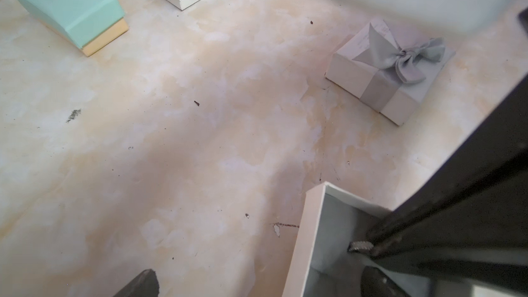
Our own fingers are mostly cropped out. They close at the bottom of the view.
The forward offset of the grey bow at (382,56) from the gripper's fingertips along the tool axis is 11.6 cm.
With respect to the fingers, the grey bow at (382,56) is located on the right.
